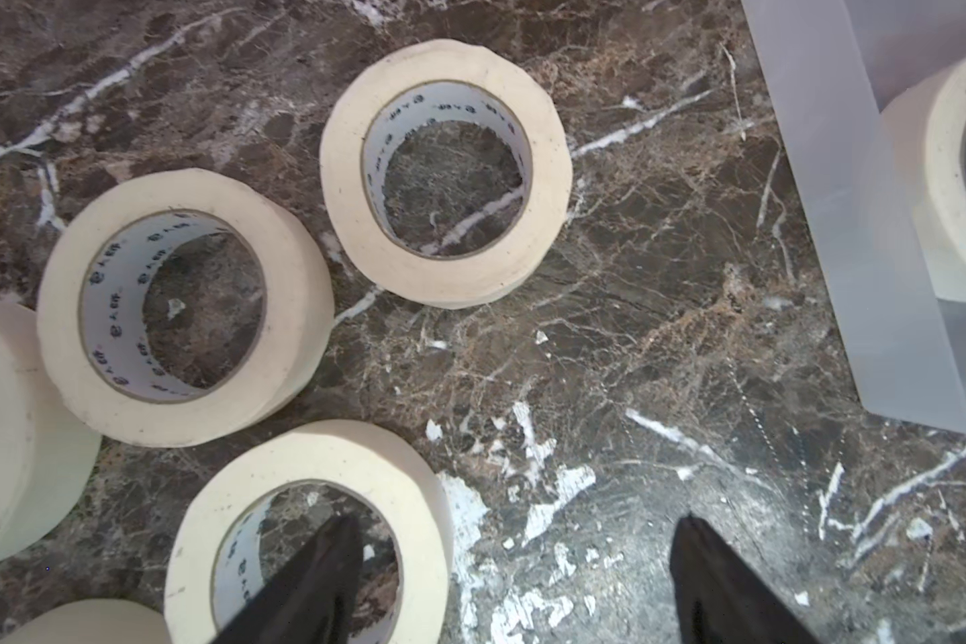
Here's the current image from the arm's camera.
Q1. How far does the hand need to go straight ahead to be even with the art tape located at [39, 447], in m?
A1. Roughly 0.081m ahead of the tips.

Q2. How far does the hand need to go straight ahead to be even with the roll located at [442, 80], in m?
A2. Roughly 0.169m ahead of the tips.

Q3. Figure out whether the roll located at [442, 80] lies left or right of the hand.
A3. My answer: left.

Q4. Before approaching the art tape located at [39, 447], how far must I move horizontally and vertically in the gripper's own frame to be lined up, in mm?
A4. You'd move 205mm left and 58mm down.

